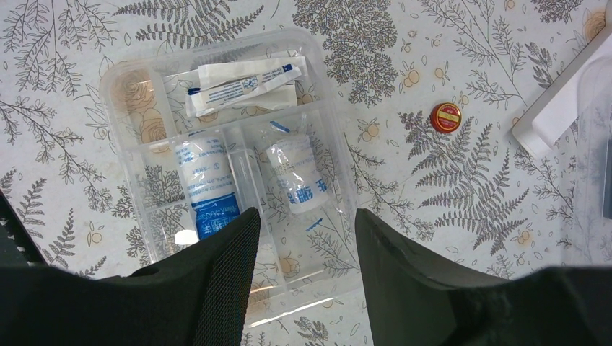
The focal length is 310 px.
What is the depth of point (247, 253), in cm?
12.1
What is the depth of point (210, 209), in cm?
21.2
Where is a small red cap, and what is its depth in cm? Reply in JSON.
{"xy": [447, 112], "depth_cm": 26.6}
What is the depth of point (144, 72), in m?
0.23
